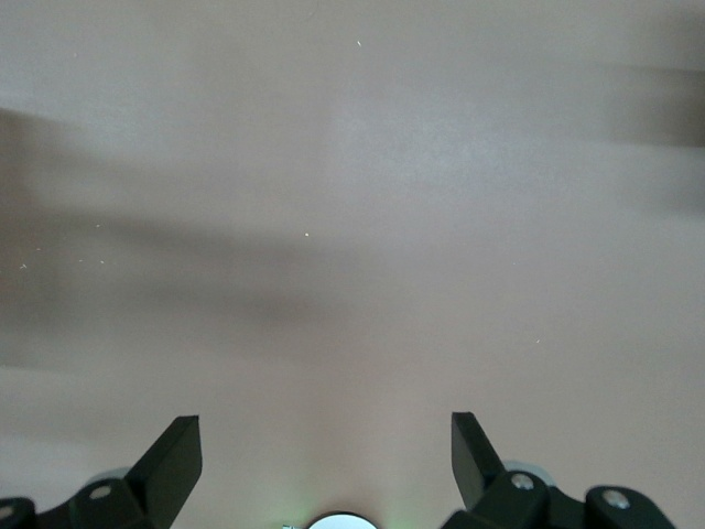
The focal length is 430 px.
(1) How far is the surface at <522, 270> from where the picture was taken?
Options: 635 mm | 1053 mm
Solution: 635 mm
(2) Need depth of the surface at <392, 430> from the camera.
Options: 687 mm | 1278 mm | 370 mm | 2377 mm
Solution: 687 mm
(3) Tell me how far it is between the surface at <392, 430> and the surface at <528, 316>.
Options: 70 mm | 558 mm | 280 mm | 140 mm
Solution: 280 mm
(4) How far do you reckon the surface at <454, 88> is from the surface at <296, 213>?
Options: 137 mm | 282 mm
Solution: 282 mm
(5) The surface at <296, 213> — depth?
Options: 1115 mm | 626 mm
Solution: 626 mm
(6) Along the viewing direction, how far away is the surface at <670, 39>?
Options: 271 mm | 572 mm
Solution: 572 mm
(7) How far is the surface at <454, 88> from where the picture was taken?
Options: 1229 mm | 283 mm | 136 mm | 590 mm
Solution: 590 mm
